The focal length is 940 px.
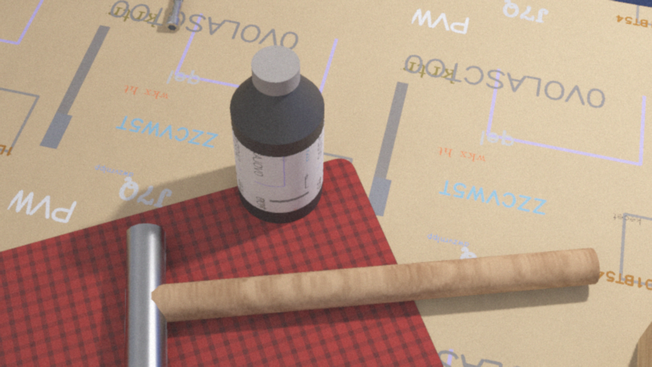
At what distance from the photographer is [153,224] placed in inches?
25.20

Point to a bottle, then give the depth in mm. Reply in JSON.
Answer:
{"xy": [278, 137], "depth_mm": 590}

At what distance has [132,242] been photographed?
2.073ft

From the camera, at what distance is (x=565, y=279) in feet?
2.06

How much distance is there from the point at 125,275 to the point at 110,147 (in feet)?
0.40

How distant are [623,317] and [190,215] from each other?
0.31 m

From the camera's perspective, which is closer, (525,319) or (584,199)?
(525,319)

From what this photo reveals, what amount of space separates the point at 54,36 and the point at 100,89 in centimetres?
7.1

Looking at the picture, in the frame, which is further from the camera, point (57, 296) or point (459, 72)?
point (459, 72)

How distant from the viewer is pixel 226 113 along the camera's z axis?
728 mm

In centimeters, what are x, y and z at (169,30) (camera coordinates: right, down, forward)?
(-12.9, -12.6, 77.2)

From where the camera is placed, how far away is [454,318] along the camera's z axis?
2.078 ft

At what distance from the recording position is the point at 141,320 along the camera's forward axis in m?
0.60

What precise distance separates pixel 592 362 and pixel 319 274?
0.620 ft

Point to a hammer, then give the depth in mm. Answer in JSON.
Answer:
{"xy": [319, 287], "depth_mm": 615}

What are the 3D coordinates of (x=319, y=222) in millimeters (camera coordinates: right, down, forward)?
(-5, 28, 672)

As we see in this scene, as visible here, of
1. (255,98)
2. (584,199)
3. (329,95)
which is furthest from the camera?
(329,95)

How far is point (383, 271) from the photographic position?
623mm

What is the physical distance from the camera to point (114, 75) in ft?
2.45
